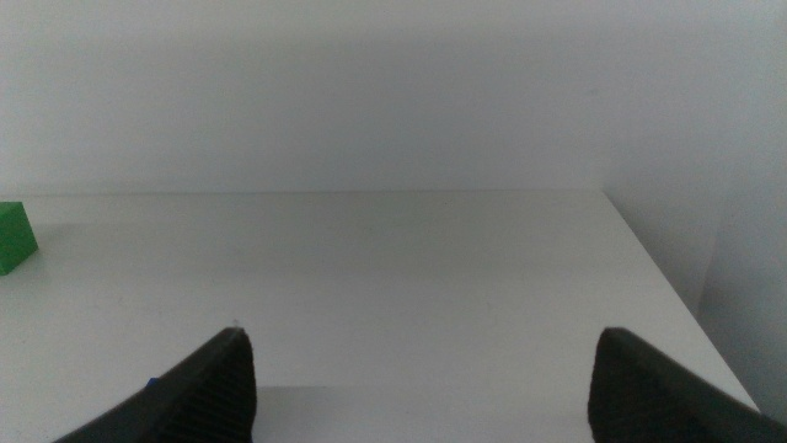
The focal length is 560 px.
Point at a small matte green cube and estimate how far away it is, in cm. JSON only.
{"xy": [17, 239], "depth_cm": 52.9}
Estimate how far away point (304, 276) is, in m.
0.504
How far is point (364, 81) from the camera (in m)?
0.628
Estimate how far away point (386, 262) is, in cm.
52.3
